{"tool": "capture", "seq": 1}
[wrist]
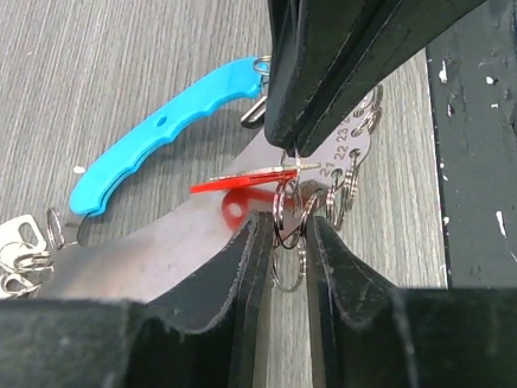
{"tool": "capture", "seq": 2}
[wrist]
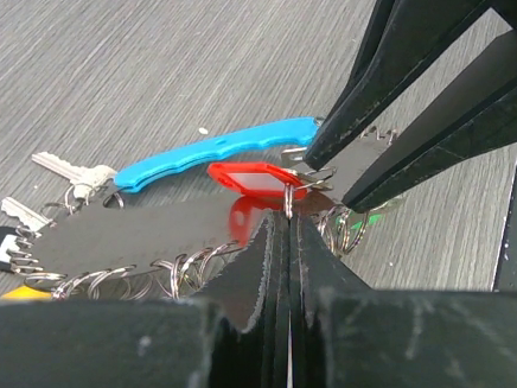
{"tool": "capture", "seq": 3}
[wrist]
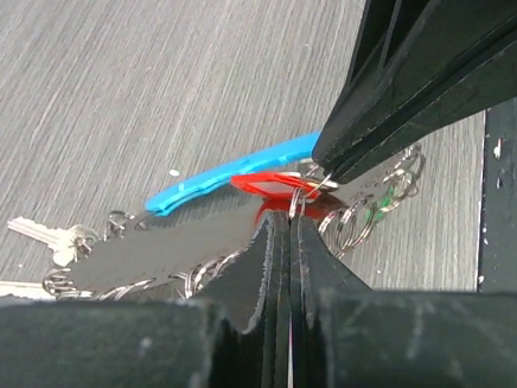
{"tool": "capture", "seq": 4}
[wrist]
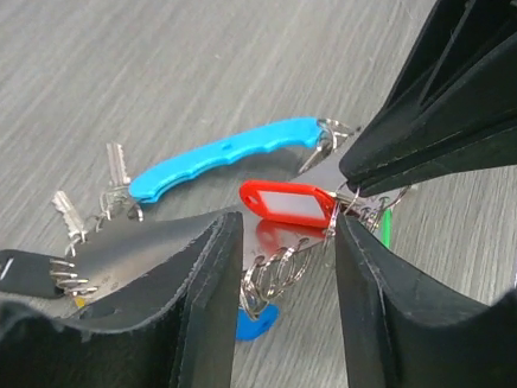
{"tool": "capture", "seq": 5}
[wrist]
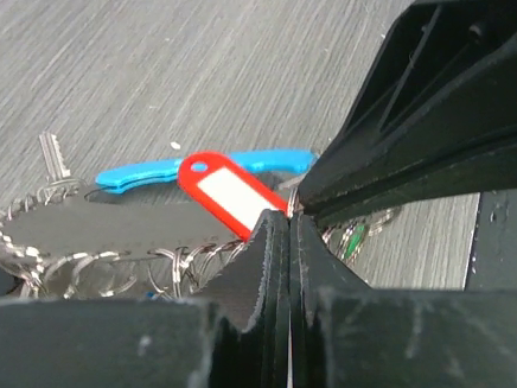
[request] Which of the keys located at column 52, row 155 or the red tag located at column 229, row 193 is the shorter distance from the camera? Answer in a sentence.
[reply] Between the keys located at column 52, row 155 and the red tag located at column 229, row 193, the one that comes first in depth is the red tag.
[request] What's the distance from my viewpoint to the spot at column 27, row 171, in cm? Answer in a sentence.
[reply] The range from the camera to the spot at column 27, row 171 is 25.5 centimetres.
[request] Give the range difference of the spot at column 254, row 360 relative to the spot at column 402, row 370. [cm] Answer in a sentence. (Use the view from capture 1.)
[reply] Subtracting the depth of the spot at column 402, row 370 from that of the spot at column 254, row 360 gives 4.7 centimetres.
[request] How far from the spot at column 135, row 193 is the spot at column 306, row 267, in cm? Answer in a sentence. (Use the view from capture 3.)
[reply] The segment joining the spot at column 306, row 267 and the spot at column 135, row 193 has a length of 20.4 centimetres.
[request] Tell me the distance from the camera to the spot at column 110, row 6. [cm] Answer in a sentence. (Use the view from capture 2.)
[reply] In camera coordinates, the spot at column 110, row 6 has a depth of 32.6 centimetres.
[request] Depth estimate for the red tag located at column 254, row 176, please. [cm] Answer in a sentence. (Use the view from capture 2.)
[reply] From where the picture was taken, the red tag located at column 254, row 176 is about 17.1 centimetres away.
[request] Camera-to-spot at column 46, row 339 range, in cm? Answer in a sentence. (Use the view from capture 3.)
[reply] The camera sees the spot at column 46, row 339 at a depth of 3.4 centimetres.
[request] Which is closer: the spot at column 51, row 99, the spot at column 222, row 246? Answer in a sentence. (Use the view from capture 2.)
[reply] Checking the spot at column 51, row 99 against the spot at column 222, row 246, the one with less depth is the spot at column 222, row 246.
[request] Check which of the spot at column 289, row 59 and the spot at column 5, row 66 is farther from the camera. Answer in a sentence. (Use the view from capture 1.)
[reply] From the camera's viewpoint, the farther of the spot at column 289, row 59 and the spot at column 5, row 66 is the spot at column 5, row 66.
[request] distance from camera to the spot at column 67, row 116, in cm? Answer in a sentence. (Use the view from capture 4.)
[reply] Measured from the camera, the spot at column 67, row 116 is 29.7 centimetres away.
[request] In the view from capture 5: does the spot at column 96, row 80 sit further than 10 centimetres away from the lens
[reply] yes
